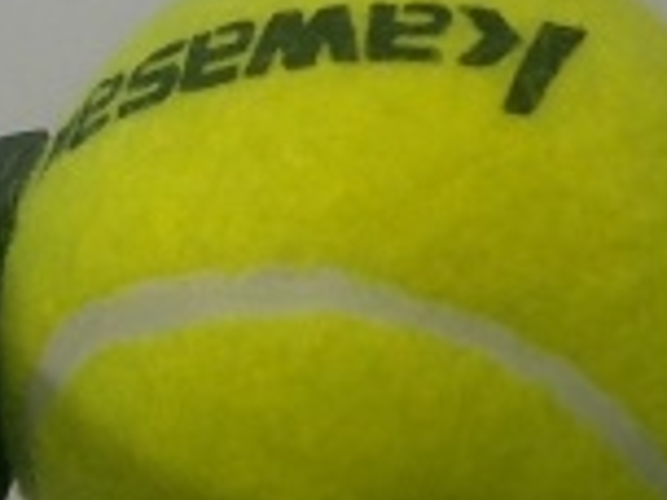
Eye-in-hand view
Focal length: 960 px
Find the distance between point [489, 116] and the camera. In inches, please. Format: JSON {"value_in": 2.4}
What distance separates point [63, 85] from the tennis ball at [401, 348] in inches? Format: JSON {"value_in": 6.7}
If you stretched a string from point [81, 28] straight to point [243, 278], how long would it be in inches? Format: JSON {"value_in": 6.8}
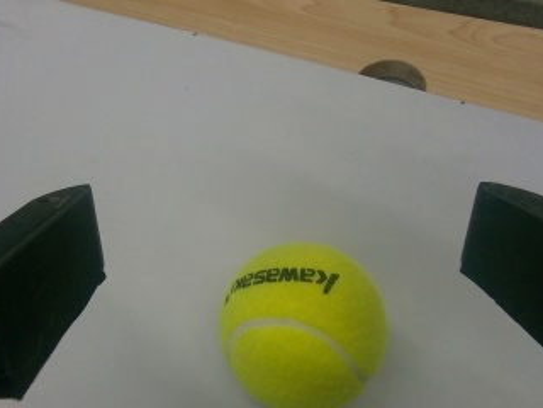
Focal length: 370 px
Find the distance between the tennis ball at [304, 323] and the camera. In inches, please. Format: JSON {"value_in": 4.9}
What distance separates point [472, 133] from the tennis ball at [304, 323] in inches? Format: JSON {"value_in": 6.5}
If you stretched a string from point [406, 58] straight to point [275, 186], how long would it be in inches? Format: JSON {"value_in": 5.9}
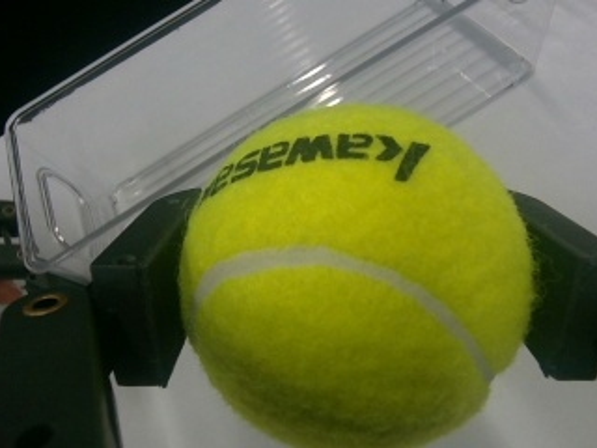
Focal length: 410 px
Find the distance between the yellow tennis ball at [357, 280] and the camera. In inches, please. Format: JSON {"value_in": 2.3}
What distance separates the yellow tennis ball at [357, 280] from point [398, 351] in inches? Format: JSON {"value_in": 0.5}
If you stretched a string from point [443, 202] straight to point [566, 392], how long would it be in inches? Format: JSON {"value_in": 5.5}
